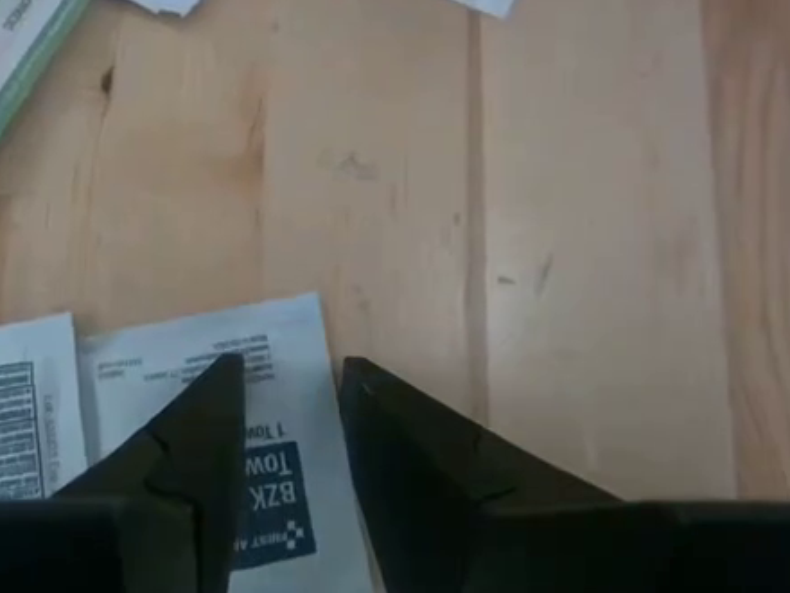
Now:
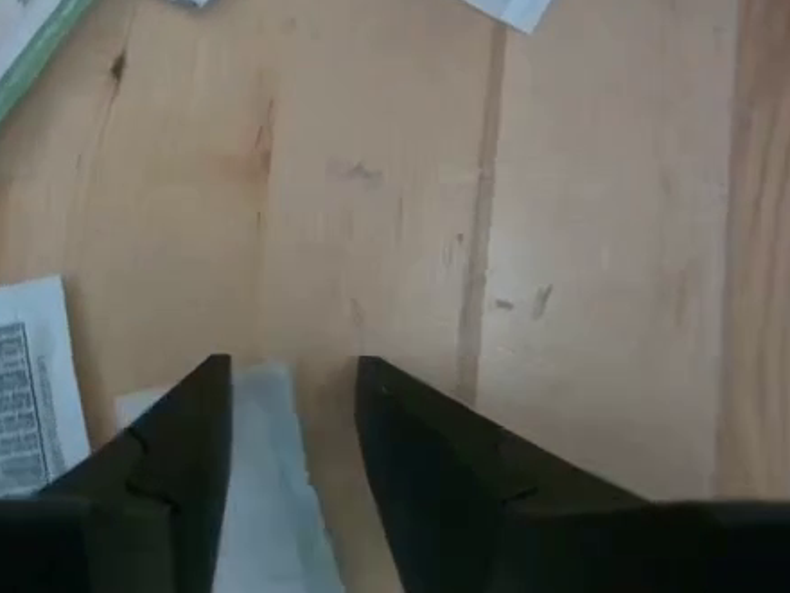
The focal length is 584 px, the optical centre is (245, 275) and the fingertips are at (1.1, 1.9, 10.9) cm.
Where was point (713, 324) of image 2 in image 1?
[714, 284]
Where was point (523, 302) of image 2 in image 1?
[524, 278]
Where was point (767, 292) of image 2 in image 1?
[764, 244]
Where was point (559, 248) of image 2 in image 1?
[556, 216]
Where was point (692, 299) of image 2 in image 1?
[690, 259]
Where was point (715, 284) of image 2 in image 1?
[712, 242]
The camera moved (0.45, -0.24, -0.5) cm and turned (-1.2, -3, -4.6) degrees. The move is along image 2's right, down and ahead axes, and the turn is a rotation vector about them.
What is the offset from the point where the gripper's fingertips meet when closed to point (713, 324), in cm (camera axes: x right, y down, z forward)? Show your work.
Same point in image 1: (714, 284)
Lens distortion: small
Without the rotation = (714, 284) rotated by (1.2, 3, 4.6) degrees = (764, 312)
Disparity in x = 764 − 713 = 51 px
Pixels from centre = 764 − 245 = 519 px
Depth = (focal length × move right − pixels from centre × move ahead) / disparity = (584 × 0.45 − 519 × (-0.5)) / 51 = (262.8 − (-259.5)) / 51 = 522.3 / 51 = 10.2 cm
Right of the camera = (x − centre x) × depth / focal length = (713 − 245) × 10.2 / 584 = 8.2 cm
Down from the camera = (y − centre y) × depth / focal length = (324 − 275) × 10.2 / 584 = 0.9 cm
From the fingertips = (right, down, depth) − fingertips = (8.2, 0.9, 10.2) − (1.1, 1.9, 10.9) = (7.1, -1.0, -0.7) cm
Between the fingers? no
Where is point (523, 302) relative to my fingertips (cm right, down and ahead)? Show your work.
Same point in image 1: (524, 278)
Lens distortion: small
Without the rotation = (524, 278) rotated by (1.2, 3, 4.6) degrees = (562, 290)
Disparity in x = 562 − 523 = 39 px
Pixels from centre = 562 − 245 = 317 px
Depth = (focal length × move right − pixels from centre × move ahead) / disparity = (584 × 0.45 − 317 × (-0.5)) / 39 = (262.8 − (-158.5)) / 39 = 421.3 / 39 = 10.8 cm
Right of the camera = (x − centre x) × depth / focal length = (523 − 245) × 10.8 / 584 = 5.1 cm
Down from the camera = (y − centre y) × depth / focal length = (302 − 275) × 10.8 / 584 = 0.5 cm
From the fingertips = (right, down, depth) − fingertips = (5.1, 0.5, 10.8) − (1.1, 1.9, 10.9) = (4.0, -1.4, -0.1) cm
Between the fingers? maybe
